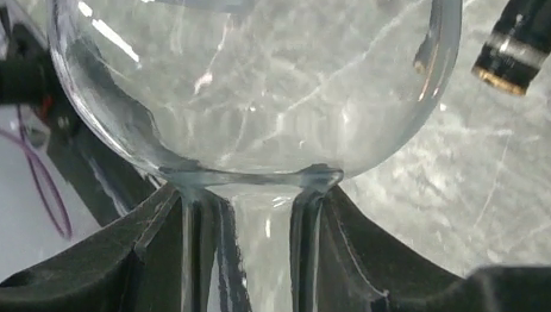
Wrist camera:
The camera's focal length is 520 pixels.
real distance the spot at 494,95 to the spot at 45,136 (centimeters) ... 58
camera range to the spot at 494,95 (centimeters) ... 32
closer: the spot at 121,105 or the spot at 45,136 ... spot at 121,105
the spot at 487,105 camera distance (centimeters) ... 32
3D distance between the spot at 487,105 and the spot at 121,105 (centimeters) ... 28
